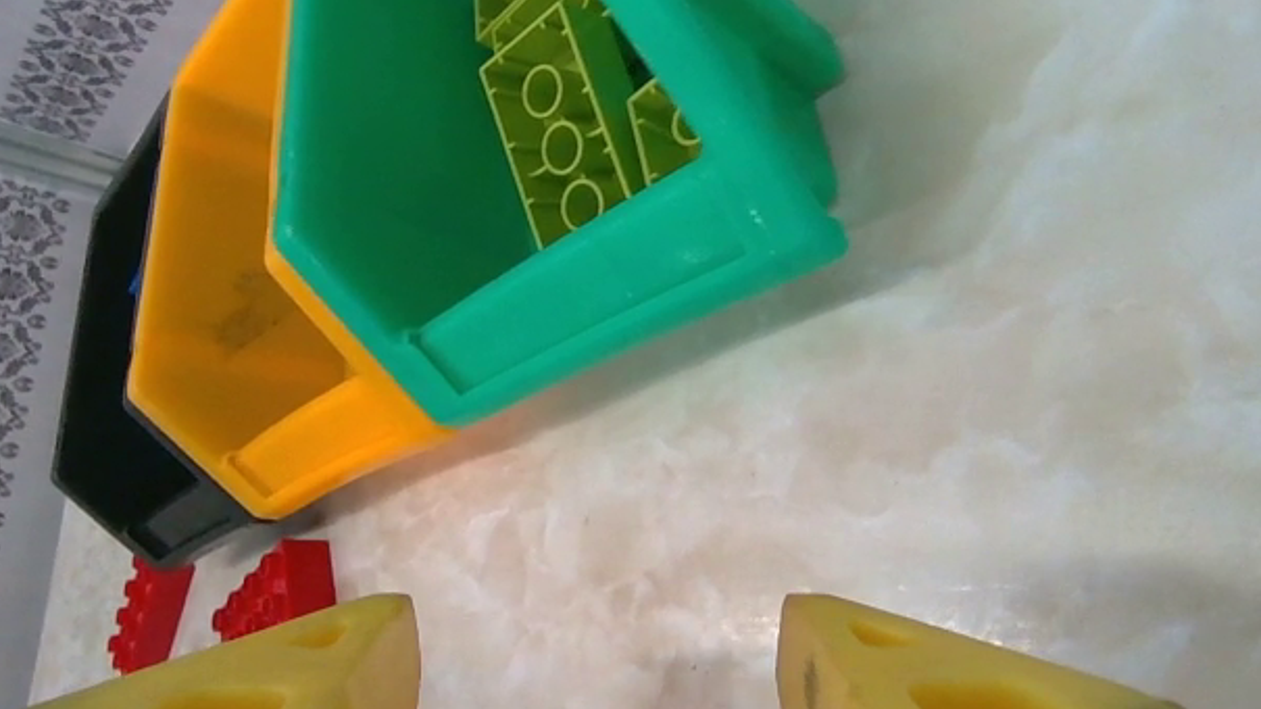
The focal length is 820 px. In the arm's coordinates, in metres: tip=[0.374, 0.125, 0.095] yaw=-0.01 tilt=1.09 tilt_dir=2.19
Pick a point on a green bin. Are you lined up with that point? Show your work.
Green bin: at (615, 263)
Going straight down, the gripper lands at: (944, 630)
Error right in the picture ≈ -0.039 m
Error up in the picture ≈ 0.072 m
Picture right, in the arm's axes = (cos(yaw), sin(yaw)) = (cos(-0.01), sin(-0.01)) = (1.000, -0.010)
Picture up, in the arm's axes = (-sin(yaw), cos(yaw)) = (0.010, 1.000)
Move = error right × picture right + error up × picture up = -0.039 × (1.000, -0.010) + 0.072 × (0.010, 1.000) = (-0.038, 0.072) m
New position = tip + move = (0.374, 0.125) + (-0.038, 0.072) = (0.336, 0.197) m
Length of the move = √((-0.038)² + 0.072²) = 0.081 m
Lined up (within 0.02 m)? 0.081 ≥ 0.02, so no
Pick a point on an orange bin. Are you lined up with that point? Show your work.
Orange bin: at (209, 340)
Going straight down, the gripper lands at: (944, 630)
Error right in the picture ≈ -0.232 m
Error up in the picture ≈ 0.100 m
Picture right, in the arm's axes = (cos(yaw), sin(yaw)) = (cos(-0.01), sin(-0.01)) = (1.000, -0.010)
Picture up, in the arm's axes = (-sin(yaw), cos(yaw)) = (0.010, 1.000)
Move = error right × picture right + error up × picture up = -0.232 × (1.000, -0.010) + 0.100 × (0.010, 1.000) = (-0.231, 0.102) m
New position = tip + move = (0.374, 0.125) + (-0.231, 0.102) = (0.143, 0.227) m
Length of the move = √((-0.231)² + 0.102²) = 0.253 m
Lined up (within 0.02 m)? 0.253 ≥ 0.02, so no
